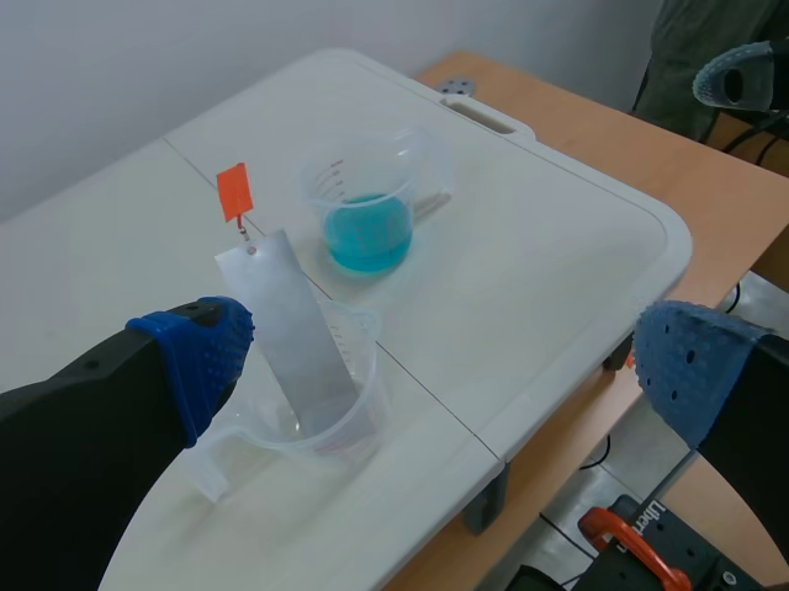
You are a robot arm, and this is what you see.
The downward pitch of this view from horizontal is 53°.
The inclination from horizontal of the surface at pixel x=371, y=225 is 86°.
